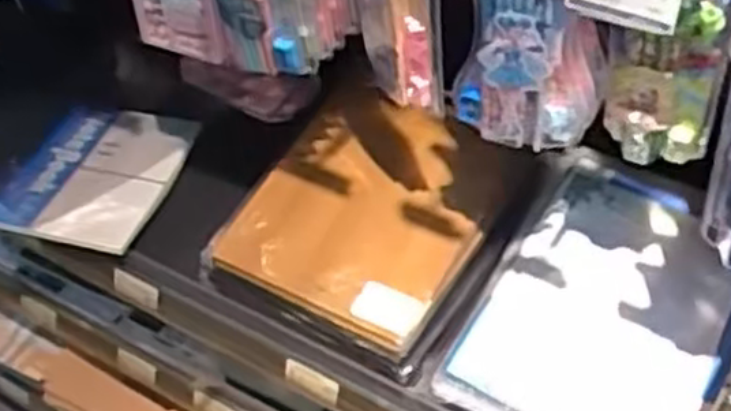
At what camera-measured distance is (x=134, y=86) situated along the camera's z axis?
139.4cm

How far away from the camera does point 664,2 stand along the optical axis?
0.571 meters

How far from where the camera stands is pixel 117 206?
1.164 metres

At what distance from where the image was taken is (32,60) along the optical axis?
142.3 centimetres

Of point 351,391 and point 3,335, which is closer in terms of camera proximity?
point 351,391

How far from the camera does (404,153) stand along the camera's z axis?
108.8cm

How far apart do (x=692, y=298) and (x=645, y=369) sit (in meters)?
0.099

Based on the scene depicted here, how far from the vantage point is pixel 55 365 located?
4.882 ft

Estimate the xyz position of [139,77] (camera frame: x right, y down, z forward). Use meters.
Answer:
(-0.321, -0.182, 1.388)

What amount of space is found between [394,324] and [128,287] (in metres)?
0.373

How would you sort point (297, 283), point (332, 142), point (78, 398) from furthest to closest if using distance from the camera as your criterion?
point (78, 398) > point (332, 142) > point (297, 283)

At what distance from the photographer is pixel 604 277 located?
3.241 feet

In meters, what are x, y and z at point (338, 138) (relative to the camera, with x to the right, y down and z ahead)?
(-0.030, -0.075, 1.104)

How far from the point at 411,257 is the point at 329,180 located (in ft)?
0.463

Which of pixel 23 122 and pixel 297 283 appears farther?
pixel 23 122

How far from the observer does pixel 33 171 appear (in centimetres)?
123.2

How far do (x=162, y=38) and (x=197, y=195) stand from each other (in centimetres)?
25.6

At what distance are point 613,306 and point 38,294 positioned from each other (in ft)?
2.755

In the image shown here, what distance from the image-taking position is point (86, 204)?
116.7cm

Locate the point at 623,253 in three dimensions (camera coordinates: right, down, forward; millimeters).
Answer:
(266, 49, 1003)

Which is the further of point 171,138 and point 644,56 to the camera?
point 171,138

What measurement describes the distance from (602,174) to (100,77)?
2.405ft

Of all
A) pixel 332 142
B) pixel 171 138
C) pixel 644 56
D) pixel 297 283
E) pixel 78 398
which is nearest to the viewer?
pixel 644 56
